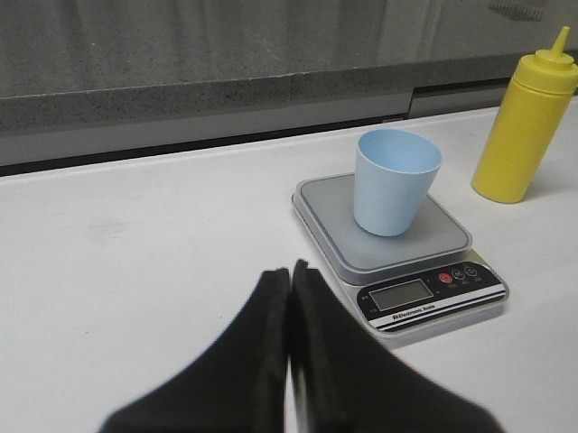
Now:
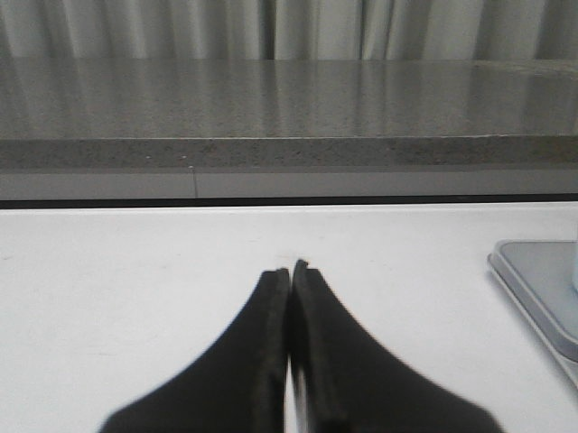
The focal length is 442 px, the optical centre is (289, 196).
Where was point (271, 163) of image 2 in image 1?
[68, 120]
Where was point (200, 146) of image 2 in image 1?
out of view
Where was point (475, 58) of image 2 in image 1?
out of view
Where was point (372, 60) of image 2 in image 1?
out of view
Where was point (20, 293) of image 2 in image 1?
out of view
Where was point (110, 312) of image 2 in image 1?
out of view
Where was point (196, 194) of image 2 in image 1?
out of view
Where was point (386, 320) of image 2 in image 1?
[201, 275]
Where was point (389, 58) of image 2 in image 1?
out of view
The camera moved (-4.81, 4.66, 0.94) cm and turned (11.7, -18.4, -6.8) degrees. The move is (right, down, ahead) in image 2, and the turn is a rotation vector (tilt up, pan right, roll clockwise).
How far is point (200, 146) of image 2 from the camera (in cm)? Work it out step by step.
Match in image 1: out of view, so can't triangulate
Estimated depth ~ 54.5 cm
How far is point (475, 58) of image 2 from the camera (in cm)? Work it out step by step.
Match in image 1: out of view, so can't triangulate
Estimated depth ~ 116.5 cm
